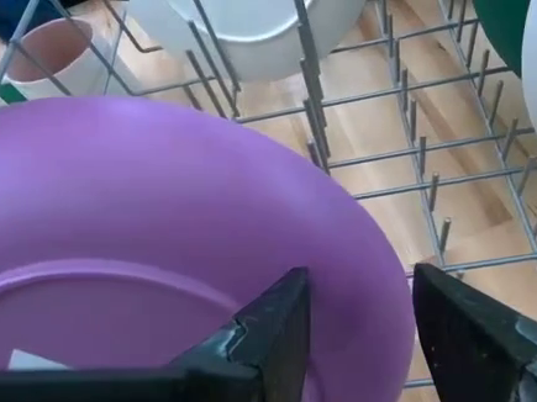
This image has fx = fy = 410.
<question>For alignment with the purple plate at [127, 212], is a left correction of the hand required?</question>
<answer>yes</answer>
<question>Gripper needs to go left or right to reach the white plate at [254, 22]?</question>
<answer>Left, that's it.</answer>
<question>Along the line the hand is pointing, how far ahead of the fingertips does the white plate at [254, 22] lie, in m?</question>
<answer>Roughly 0.265 meters ahead of the tips.</answer>
